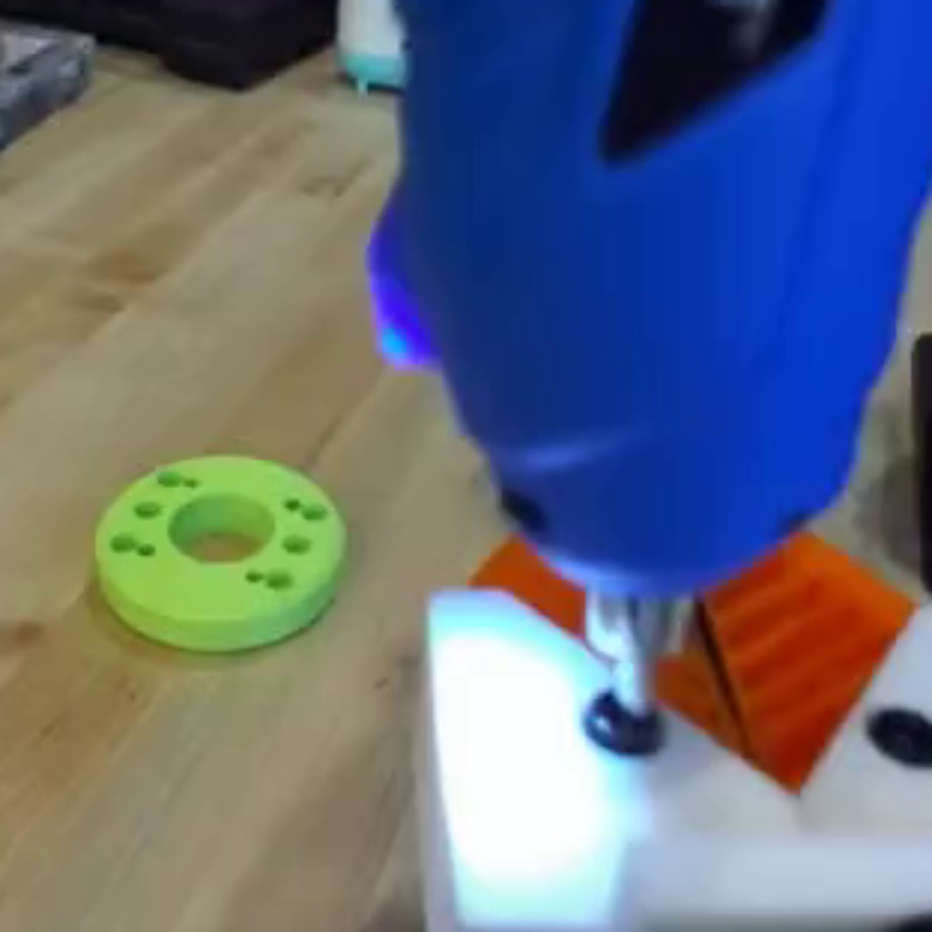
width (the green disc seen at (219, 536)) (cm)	8.5
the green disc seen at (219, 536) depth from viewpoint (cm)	40.3
